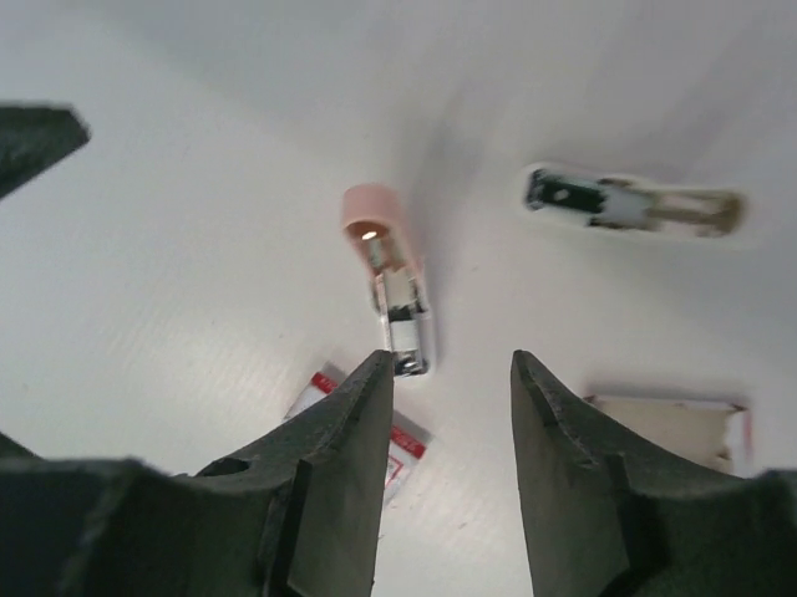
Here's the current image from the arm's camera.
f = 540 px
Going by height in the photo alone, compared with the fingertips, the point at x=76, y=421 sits lower.
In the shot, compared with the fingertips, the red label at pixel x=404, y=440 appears lower.
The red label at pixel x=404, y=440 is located 12.9 centimetres from the end effector's fingertips.
